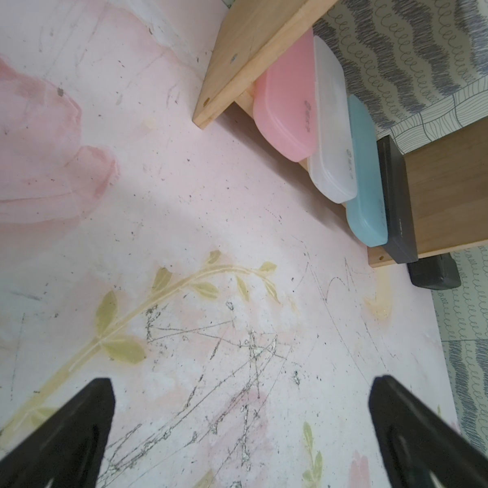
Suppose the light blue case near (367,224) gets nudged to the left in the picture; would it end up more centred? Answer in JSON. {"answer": "yes"}
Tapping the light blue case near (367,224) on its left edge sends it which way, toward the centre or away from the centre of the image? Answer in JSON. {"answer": "away from the centre"}
